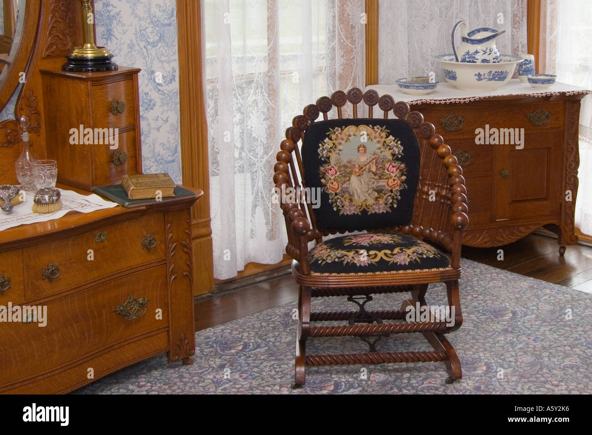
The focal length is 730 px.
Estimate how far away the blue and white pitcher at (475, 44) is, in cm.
439.5
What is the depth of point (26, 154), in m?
2.906
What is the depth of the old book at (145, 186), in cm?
291.2
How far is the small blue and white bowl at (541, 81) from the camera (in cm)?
450.0
